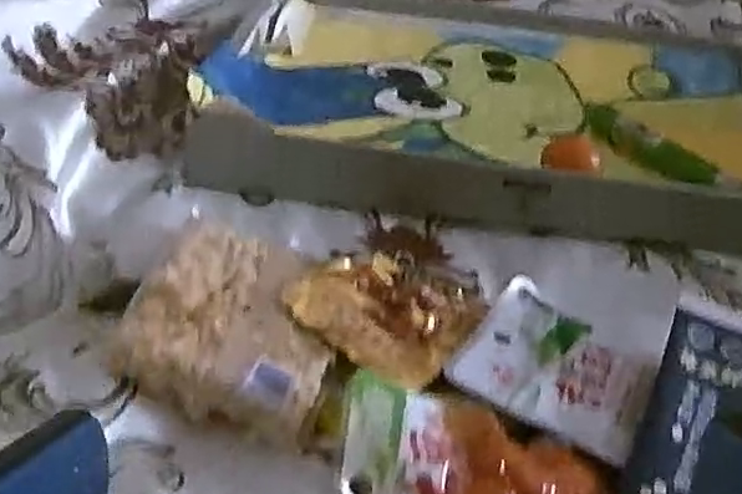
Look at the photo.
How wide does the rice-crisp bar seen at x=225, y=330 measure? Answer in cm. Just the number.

7.2

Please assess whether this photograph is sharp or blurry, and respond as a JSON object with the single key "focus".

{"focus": "blurry"}

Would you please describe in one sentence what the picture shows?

The picture shows several colourful packets lying on a pale, patterned cloth in front of a grey-sided tray with a cartoon-like design, a round orange object and a long green object inside it.

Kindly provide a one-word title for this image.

Assortment

